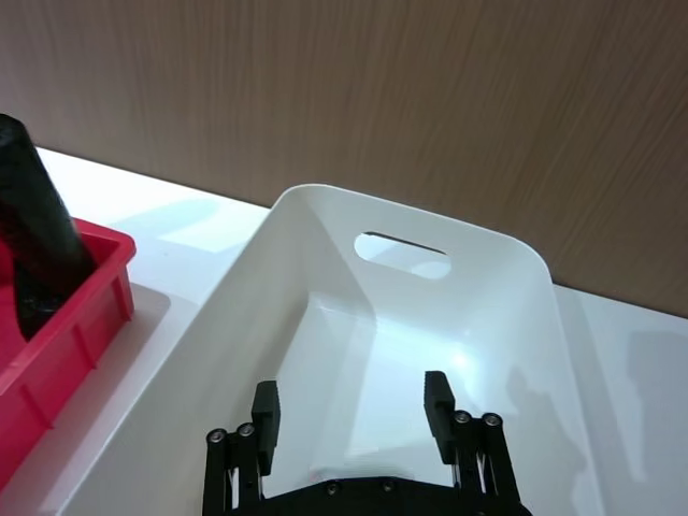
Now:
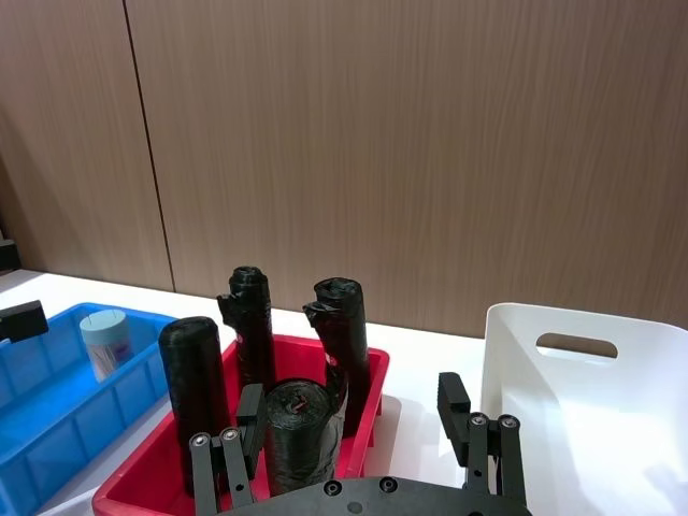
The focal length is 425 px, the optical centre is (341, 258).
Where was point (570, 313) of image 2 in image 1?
[400, 209]
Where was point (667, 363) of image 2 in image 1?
[503, 287]
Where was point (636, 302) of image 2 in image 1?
[503, 199]
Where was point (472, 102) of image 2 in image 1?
out of view
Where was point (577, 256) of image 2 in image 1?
[444, 128]
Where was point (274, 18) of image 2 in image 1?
out of view
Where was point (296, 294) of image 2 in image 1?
[80, 134]
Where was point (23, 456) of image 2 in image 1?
out of view
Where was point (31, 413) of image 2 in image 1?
out of view
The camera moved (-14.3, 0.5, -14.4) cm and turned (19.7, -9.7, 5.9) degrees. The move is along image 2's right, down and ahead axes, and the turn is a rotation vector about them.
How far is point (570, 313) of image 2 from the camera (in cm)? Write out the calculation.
In image 1: (400, 209)
Lens distortion: small
With the camera's turn undone = (400, 209) rotated by (-19.7, 9.7, -5.9) degrees = (480, 348)
Disparity in x = 480 - 570 = -90 px
Pixels from centre = 480 - 341 = 139 px
Depth = (focal length * move right - pixels from centre * move ahead) / disparity = (425 * (-14.3) - 139 * (-14.4)) / (-90) = (-6077.5 - (-2001.6)) / (-90) = -4075.9 / (-90) = 45.3 cm
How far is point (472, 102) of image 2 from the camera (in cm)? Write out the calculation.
In image 1: out of view, so can't triangulate
Depth ~ 50.8 cm
